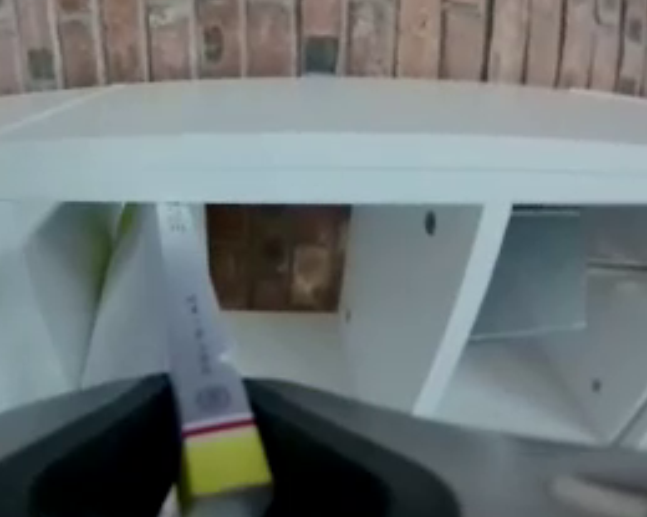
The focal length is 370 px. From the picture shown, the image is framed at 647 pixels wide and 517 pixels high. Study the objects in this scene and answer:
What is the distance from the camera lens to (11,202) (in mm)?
148

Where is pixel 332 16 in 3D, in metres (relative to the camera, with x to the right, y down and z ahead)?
(0.025, -0.269, 0.381)

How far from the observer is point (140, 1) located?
0.325 m

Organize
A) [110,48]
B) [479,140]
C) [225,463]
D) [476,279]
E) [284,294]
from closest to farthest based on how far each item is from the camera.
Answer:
[225,463] < [479,140] < [476,279] < [110,48] < [284,294]

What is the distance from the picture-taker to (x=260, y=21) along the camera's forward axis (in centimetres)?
36.8

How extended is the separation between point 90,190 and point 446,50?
0.441m

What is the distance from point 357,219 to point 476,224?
0.224 m

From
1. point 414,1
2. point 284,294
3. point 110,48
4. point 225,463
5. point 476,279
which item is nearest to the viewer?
point 225,463

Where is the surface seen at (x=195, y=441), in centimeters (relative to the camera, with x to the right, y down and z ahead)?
(-3.0, 4.8, 8.9)

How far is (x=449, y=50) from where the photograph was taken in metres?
0.427

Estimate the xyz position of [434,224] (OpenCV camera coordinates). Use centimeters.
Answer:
(6.6, -1.9, 23.4)

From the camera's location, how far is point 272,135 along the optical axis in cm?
14.4

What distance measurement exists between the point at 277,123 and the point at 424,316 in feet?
0.505

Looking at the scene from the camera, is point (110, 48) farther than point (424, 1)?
No

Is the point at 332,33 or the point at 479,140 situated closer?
the point at 479,140

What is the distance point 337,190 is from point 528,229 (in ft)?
0.558

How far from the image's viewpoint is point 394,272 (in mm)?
303

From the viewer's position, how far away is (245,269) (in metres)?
0.539

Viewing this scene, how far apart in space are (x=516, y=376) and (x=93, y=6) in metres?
0.646

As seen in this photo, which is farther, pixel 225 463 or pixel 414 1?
pixel 414 1

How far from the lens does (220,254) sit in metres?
0.520

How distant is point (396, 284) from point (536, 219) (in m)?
0.108

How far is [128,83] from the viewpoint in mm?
370
